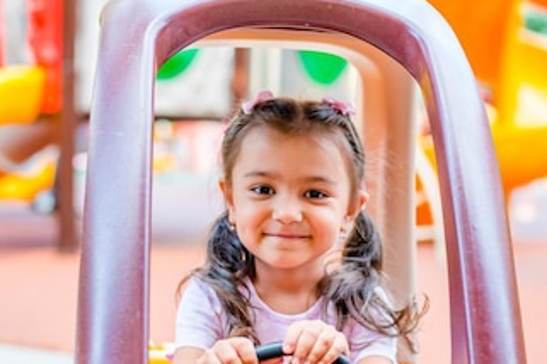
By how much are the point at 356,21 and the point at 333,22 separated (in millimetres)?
40

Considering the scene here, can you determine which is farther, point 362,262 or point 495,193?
point 362,262

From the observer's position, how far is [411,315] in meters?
2.21

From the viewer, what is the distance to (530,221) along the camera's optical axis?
12.8 metres

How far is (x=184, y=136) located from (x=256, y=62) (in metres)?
15.4

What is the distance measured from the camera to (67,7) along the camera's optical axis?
781 cm

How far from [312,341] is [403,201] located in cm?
69

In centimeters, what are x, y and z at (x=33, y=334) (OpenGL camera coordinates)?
(-100, -63, -490)

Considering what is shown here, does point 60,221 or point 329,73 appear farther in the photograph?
point 329,73

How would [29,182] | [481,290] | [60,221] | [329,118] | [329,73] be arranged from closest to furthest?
[481,290]
[329,118]
[60,221]
[329,73]
[29,182]

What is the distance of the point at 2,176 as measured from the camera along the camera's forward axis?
12.0 m

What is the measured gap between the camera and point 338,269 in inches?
86.1

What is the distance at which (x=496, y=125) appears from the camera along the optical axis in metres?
9.64

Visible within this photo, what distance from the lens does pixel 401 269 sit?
7.82ft

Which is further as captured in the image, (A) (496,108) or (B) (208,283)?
(A) (496,108)

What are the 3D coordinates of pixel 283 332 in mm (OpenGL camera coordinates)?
(18, -270, -2120)

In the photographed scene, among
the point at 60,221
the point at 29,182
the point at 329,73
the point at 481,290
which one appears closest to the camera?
the point at 481,290

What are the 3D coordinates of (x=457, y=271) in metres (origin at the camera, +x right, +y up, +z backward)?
(0.28, -0.14, -1.79)

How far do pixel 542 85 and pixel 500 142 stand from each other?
7.11 ft

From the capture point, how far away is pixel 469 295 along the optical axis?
5.75ft

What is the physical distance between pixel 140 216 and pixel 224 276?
1.38 feet

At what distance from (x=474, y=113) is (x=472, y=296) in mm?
323

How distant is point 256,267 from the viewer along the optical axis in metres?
2.18
